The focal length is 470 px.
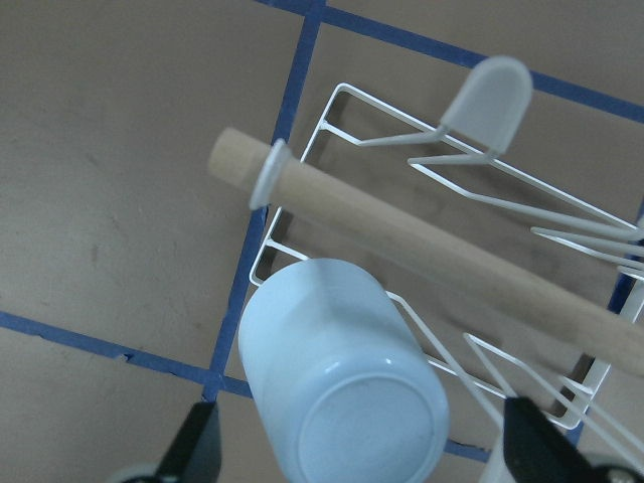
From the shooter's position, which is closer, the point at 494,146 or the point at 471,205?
the point at 494,146

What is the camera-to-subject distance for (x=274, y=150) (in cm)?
11.6

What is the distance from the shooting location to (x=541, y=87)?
11.24 inches

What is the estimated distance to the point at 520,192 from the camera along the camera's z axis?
29.1 cm

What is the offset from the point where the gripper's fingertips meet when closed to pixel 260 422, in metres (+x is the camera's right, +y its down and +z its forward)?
(-0.054, 0.060, 0.146)

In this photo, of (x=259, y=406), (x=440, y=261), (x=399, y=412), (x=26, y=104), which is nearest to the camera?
(x=440, y=261)

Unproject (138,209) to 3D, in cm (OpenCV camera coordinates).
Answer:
(-11.6, -2.0, 29.2)

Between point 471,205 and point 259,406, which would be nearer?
point 259,406

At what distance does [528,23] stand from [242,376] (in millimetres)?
283

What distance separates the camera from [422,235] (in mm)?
120

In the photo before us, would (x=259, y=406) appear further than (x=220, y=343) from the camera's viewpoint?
No

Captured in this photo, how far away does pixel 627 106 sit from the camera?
0.940ft

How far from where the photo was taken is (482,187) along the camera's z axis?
0.955 ft

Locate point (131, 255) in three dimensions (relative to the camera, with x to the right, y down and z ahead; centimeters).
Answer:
(-12.1, 0.9, 29.5)

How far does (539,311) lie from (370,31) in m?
0.218

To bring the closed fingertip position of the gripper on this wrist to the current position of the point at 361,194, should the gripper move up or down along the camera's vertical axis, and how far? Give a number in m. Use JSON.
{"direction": "up", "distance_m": 0.070}

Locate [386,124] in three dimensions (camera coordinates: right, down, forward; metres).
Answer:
(0.038, -0.072, 0.287)

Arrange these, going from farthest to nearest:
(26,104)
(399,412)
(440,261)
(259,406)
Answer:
(26,104) → (259,406) → (399,412) → (440,261)

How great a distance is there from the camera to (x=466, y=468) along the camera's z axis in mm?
309

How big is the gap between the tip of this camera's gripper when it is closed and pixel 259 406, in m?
0.036

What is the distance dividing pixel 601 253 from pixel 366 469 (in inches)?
9.05

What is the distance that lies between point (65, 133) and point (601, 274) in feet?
1.136

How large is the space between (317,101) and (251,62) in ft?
0.151

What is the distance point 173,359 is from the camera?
302mm

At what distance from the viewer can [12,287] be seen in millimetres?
296

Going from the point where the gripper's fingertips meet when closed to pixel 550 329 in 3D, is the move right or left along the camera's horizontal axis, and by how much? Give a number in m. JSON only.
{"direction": "right", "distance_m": 0.048}

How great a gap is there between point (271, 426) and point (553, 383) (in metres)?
0.228
